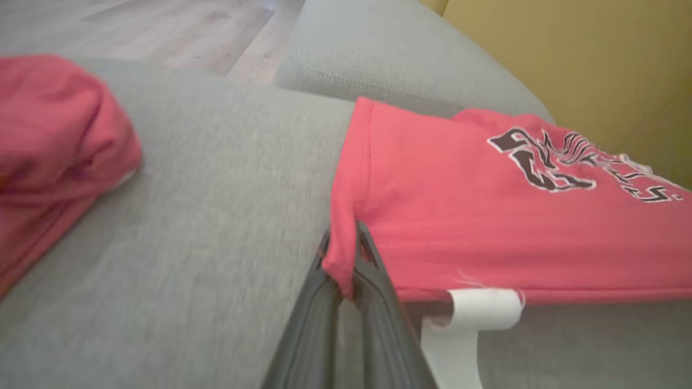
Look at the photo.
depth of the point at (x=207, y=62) 1057 mm, roughly.
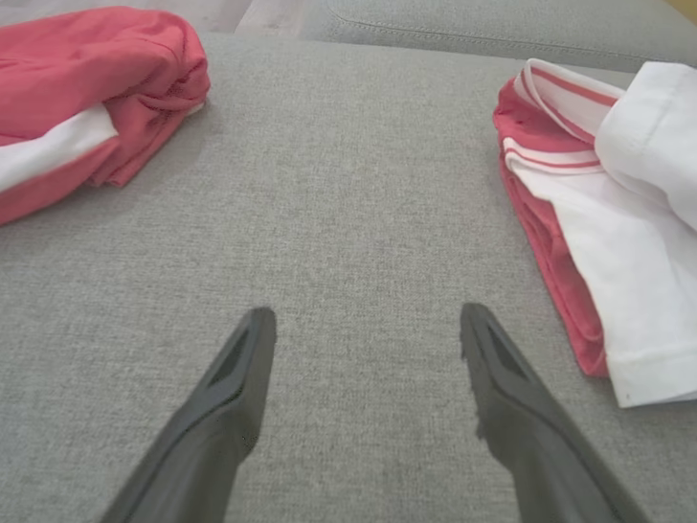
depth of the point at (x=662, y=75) 180 mm, roughly.
